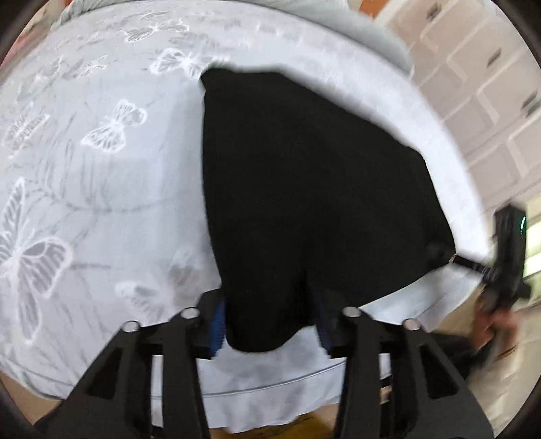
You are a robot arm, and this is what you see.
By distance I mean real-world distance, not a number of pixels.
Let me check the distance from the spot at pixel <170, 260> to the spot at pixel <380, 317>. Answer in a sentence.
The spot at pixel <170, 260> and the spot at pixel <380, 317> sit about 210 millimetres from each other.
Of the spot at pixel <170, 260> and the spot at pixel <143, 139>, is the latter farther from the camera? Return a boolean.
True
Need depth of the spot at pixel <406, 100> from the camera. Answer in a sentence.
The camera is separated from the spot at pixel <406, 100> by 499 millimetres.
